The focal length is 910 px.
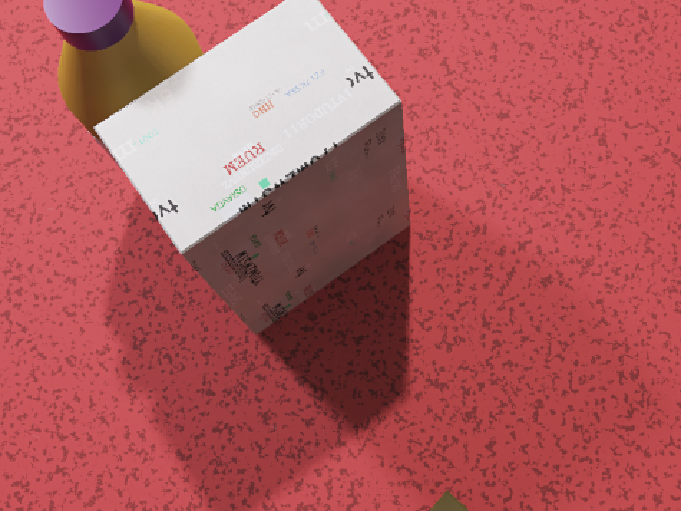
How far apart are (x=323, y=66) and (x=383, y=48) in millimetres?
174

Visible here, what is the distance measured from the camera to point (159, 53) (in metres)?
0.368

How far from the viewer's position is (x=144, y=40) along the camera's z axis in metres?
0.361

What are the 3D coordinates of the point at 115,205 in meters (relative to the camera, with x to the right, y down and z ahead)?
(-0.123, -0.027, 0.505)

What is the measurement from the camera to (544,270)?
1.544 ft

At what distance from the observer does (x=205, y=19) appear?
1.749 feet

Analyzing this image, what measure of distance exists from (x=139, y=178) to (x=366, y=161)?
9.1 cm

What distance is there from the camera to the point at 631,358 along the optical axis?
1.488 feet

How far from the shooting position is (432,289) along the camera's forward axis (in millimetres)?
474

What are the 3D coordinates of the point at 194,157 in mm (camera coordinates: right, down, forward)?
(-55, -37, 345)

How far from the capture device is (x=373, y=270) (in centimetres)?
48.0

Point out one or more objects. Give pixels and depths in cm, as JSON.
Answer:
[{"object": "box", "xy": [270, 160], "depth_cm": 34.2}]

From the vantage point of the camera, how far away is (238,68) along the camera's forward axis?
1.163 ft
